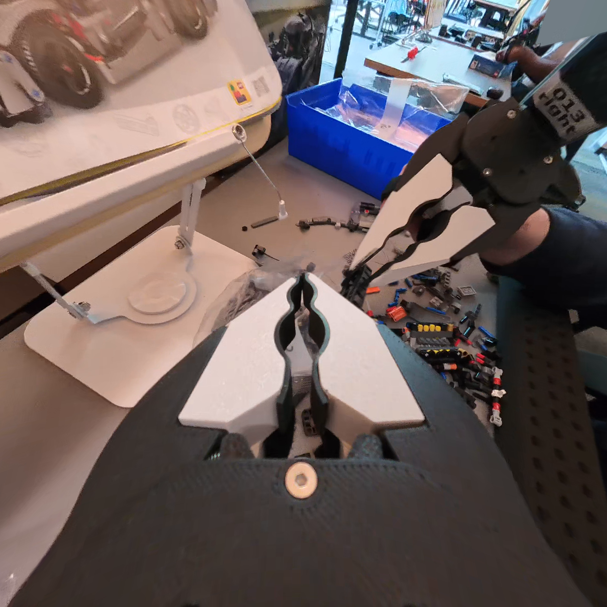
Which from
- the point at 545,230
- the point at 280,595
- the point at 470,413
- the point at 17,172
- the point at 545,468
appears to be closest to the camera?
the point at 280,595

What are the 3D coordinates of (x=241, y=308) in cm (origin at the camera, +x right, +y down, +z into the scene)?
(-6.6, 0.6, 27.2)

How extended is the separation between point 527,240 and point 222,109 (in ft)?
1.091

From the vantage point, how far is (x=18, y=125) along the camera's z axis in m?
0.123

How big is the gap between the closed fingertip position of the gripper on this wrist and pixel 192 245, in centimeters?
27.3

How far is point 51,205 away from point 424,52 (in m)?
2.301

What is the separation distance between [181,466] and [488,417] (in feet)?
1.120

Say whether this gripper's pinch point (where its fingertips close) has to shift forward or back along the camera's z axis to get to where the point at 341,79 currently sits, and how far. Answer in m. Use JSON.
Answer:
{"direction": "forward", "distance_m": 0.414}

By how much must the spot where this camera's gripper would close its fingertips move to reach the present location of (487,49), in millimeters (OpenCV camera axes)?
(1399, -1908, 1779)

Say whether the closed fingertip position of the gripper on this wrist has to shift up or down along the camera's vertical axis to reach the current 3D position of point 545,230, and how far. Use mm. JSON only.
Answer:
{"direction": "up", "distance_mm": 64}

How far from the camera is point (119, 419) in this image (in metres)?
0.235

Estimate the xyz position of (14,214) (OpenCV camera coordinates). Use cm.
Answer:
(-13.9, -4.3, 12.3)

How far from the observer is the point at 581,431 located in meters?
0.272

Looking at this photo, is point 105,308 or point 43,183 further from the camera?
point 105,308

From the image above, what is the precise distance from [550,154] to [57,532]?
446 mm

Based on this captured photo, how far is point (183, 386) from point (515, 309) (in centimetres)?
44.3

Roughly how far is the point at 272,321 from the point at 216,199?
40.6cm

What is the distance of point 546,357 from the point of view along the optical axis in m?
0.319

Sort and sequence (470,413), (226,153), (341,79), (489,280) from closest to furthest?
1. (470,413)
2. (226,153)
3. (489,280)
4. (341,79)

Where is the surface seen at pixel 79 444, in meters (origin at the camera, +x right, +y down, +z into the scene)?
(-0.194, 0.122, 0.220)

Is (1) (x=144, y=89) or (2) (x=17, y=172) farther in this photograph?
(1) (x=144, y=89)

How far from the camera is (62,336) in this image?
266 mm

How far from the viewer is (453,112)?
1.658 feet

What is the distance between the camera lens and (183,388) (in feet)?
0.235

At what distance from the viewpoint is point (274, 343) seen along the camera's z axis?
8.7cm

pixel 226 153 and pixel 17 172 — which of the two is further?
pixel 226 153

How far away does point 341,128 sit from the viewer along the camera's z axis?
0.446m
